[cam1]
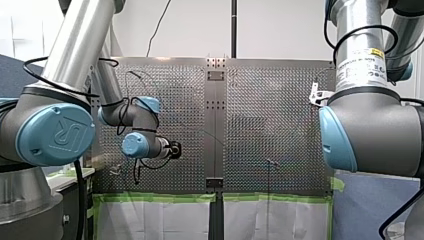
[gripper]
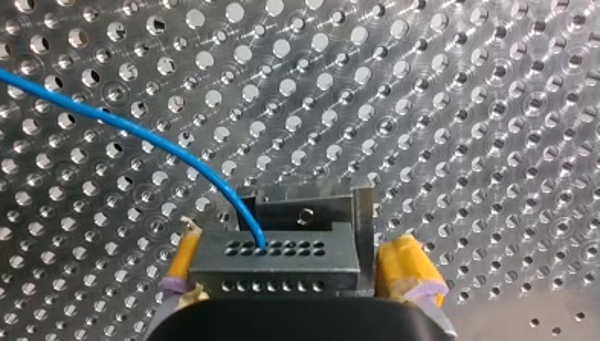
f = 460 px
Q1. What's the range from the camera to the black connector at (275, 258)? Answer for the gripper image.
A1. about 4.3in

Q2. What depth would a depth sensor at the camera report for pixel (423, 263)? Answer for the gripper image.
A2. about 4.6in

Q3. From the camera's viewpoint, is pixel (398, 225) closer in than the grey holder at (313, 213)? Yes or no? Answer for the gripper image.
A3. no

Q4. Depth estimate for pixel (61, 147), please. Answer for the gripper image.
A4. about 9.8in

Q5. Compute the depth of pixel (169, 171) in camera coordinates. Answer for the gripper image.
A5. about 10.1in

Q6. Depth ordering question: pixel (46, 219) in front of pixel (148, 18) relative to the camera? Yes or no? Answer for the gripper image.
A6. no

